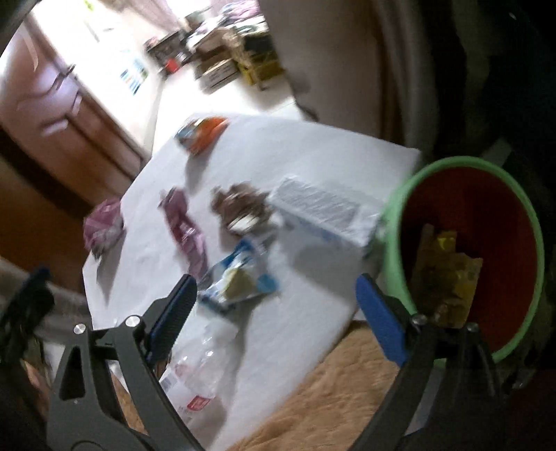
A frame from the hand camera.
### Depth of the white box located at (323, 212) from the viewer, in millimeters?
189

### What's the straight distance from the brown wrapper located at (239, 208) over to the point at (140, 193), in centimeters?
31.4

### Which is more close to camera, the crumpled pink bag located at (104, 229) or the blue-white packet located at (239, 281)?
blue-white packet

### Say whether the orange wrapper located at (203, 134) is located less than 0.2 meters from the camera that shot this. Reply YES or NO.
NO

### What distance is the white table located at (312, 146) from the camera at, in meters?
0.302

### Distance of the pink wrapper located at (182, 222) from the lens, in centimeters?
26.9

